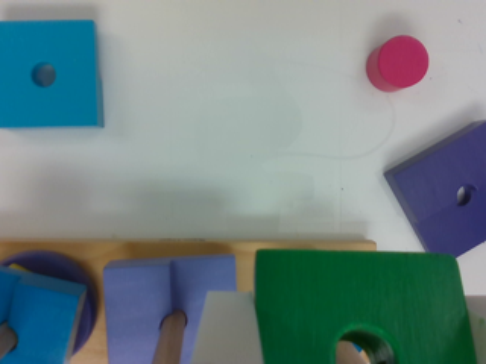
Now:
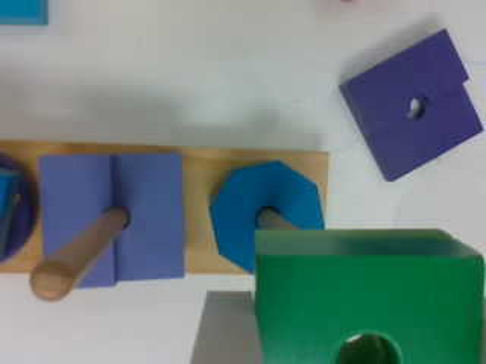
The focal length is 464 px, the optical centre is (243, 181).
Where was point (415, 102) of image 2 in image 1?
[461, 189]
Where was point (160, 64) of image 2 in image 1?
[209, 159]
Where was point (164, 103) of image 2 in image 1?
[214, 196]
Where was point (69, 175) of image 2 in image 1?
[131, 284]
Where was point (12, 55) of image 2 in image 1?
[72, 156]
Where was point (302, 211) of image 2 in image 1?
hidden
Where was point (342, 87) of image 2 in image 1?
[387, 176]
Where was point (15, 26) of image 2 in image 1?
[74, 129]
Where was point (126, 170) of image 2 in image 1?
[184, 275]
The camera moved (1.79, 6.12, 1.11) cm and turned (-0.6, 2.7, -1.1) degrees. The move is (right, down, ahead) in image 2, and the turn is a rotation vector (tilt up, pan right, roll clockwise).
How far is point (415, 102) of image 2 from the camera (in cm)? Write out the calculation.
In image 1: (461, 189)
Lens distortion: small
With the camera's turn undone = (461, 189) rotated by (0.6, -2.7, 1.1) degrees = (435, 188)
Disparity in y = 188 - 102 = 86 px
Pixels from centre = 188 - 181 = 7 px
Depth = (focal length * move down - pixels from centre * move ahead) / disparity = (464 * 6.12 - 7 * 1.11) / 86 = (2839.68 - 7.77) / 86 = 2831.91 / 86 = 32.9 cm
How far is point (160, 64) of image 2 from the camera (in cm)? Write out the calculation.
In image 1: (209, 159)
Lens distortion: small
With the camera's turn undone = (209, 159) rotated by (0.6, -2.7, 1.1) degrees = (187, 153)
Disparity in y = 153 - 64 = 89 px
Pixels from centre = 153 - 181 = -28 px
Depth = (focal length * move down - pixels from centre * move ahead) / disparity = (464 * 6.12 - (-28) * 1.11) / 89 = (2839.68 - (-31.08)) / 89 = 2870.76 / 89 = 32.3 cm
